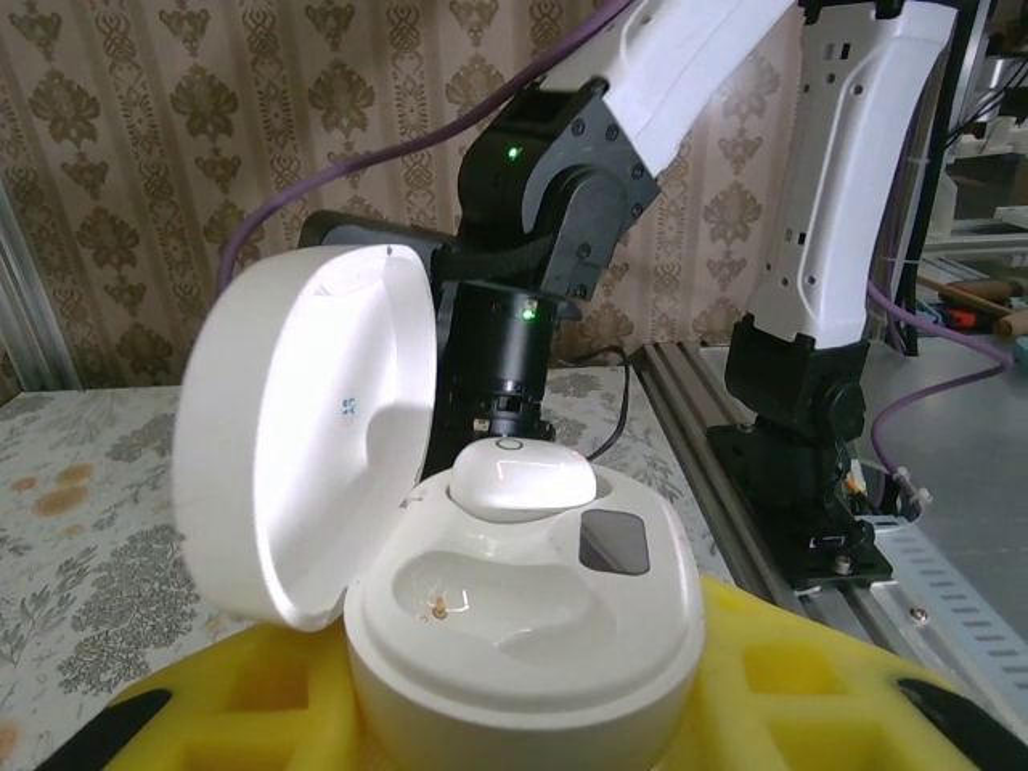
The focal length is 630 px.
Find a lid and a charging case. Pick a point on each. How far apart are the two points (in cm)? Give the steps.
Lid: at (259, 526), depth ≈ 5.3 cm
Charging case: at (522, 641), depth ≈ 6.1 cm
Difference in the image plane ≈ 2.6 cm
Depth difference = 6.1 − 5.3 = 0.8 cm
Straight-line distance = √(difference in the image plane² + depth difference²) = √(2.6² + 0.8²) = 2.7 cm
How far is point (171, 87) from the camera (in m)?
0.629
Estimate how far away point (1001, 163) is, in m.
1.144
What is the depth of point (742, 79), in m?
0.650
